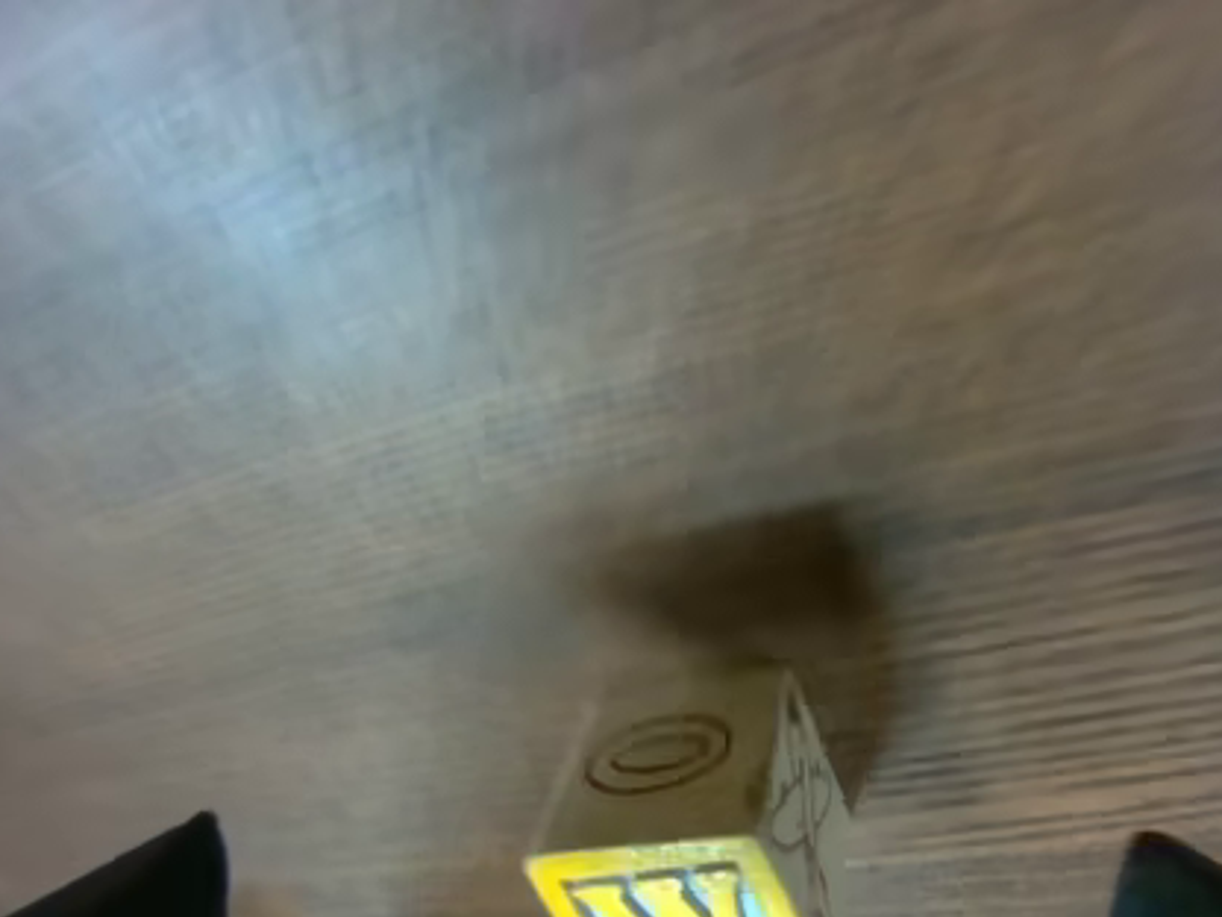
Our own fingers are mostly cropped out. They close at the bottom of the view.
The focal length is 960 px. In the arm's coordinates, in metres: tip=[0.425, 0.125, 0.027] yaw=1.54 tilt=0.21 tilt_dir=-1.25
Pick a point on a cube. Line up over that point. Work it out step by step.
Cube: at (694, 839)
Where the gripper would land: (691, 787)
Error right in the picture ≈ 0.001 m
Error up in the picture ≈ -0.002 m
Picture right, in the arm's axes = (cos(yaw), sin(yaw)) = (cos(1.54), sin(1.54)) = (0.031, 1.000)
Picture up, in the arm's axes = (-sin(yaw), cos(yaw)) = (-1.000, 0.031)
Move = error right × picture right + error up × picture up = 0.001 × (0.031, 1.000) + (-0.002) × (-1.000, 0.031) = (0.002, 0.001) m
Goal = tip + move = (0.425, 0.125) + (0.002, 0.001) = (0.427, 0.126) m
Length of the move = √(0.002² + 0.001²) = 0.002 m
Lined up before the move (within 0.02 m)? 0.002 < 0.02, so yes
